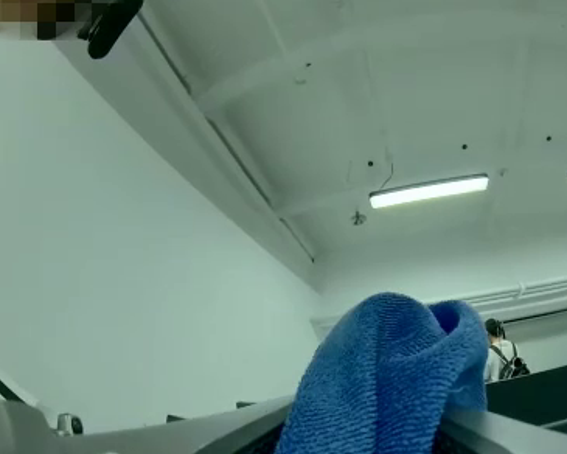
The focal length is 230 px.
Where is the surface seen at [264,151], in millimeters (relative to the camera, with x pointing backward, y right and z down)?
(-2715, -222, -828)

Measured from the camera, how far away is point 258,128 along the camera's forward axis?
2.508 metres

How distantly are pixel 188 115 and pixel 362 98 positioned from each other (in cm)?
157.9

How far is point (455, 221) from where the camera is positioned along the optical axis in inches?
105.99

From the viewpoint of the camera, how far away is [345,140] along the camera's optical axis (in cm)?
241.6

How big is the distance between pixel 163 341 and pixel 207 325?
348mm

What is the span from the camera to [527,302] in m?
1.724

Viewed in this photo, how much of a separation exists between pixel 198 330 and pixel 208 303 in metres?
0.210

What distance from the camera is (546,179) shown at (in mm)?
1759

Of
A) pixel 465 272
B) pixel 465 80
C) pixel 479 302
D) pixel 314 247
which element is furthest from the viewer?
pixel 314 247

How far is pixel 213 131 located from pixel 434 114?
2.112 m

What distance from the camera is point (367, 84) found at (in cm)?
192.9

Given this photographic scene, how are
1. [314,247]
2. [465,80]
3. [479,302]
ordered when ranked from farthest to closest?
[314,247], [479,302], [465,80]

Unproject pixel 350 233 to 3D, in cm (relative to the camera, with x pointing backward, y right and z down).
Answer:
(-338.1, 96.3, 8.4)

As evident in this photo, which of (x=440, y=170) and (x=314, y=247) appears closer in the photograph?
(x=440, y=170)

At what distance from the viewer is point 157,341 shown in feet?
3.919

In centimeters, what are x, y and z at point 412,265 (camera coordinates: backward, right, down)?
(-284.2, 173.7, 47.7)

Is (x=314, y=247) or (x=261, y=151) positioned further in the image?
(x=314, y=247)

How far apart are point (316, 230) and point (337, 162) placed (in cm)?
117.3

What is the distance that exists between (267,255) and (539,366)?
3.601 meters

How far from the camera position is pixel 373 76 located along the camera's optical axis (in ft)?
6.141

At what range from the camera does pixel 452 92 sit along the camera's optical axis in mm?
1717

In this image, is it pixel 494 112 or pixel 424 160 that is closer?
pixel 494 112
